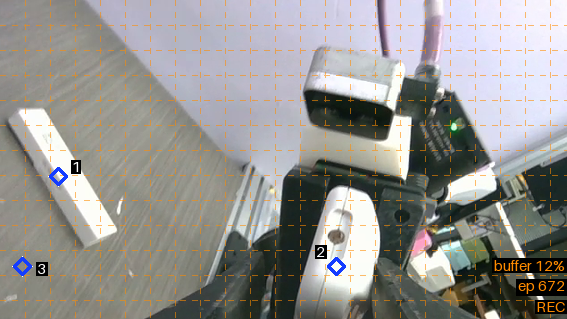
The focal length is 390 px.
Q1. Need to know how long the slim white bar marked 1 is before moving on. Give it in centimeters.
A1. 15.7 centimeters.

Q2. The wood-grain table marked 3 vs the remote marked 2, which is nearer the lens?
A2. The remote.

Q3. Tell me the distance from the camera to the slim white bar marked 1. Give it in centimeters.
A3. 39.7 centimeters.

